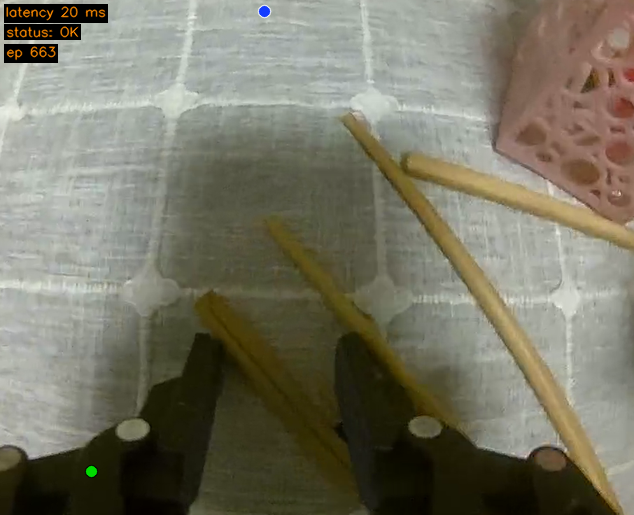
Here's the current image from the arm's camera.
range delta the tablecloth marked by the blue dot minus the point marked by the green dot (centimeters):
9
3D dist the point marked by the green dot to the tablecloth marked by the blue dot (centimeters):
16
